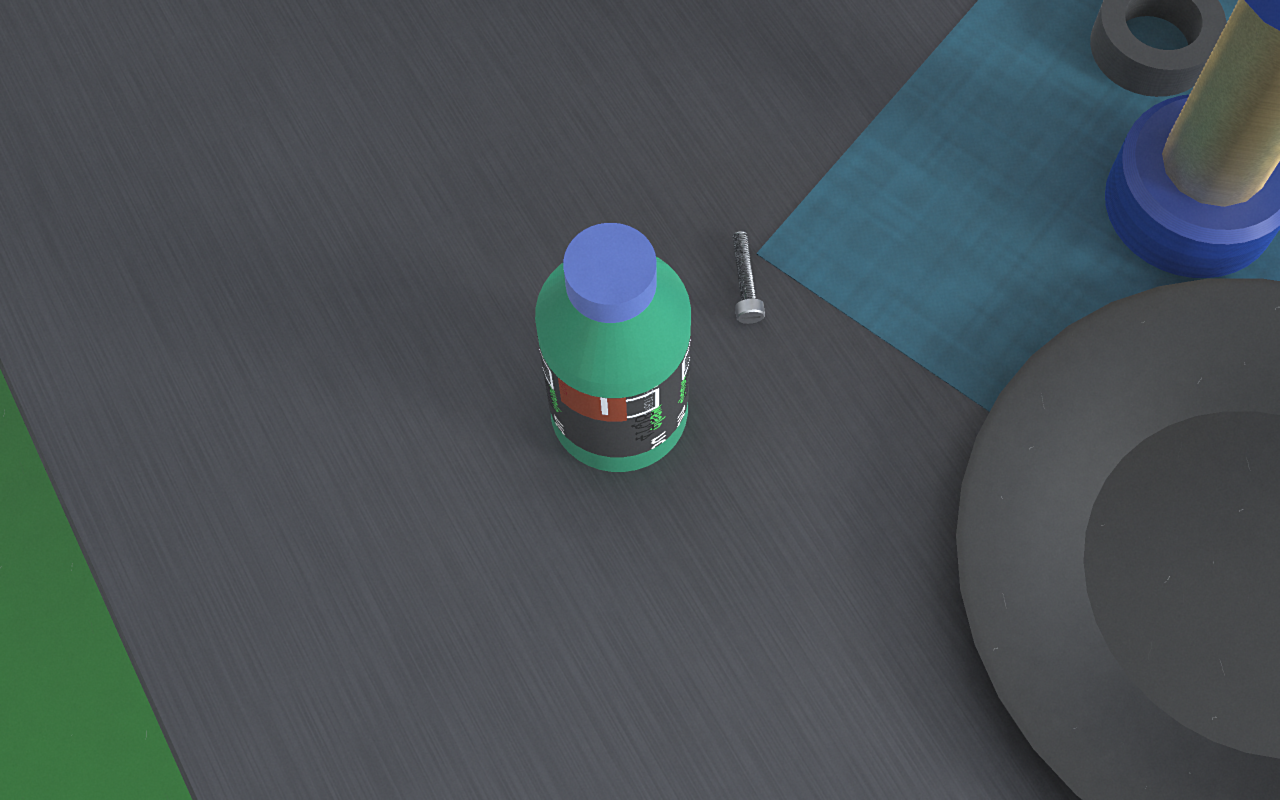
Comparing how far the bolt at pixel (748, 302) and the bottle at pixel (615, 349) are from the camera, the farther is the bolt.
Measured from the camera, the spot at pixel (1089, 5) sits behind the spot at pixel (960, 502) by 11.4 centimetres.
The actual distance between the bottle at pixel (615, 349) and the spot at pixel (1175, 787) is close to 24.2 centimetres.
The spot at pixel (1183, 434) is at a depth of 60.3 centimetres.
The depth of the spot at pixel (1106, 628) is 57.3 centimetres.
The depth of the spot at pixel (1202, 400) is 60.7 centimetres.
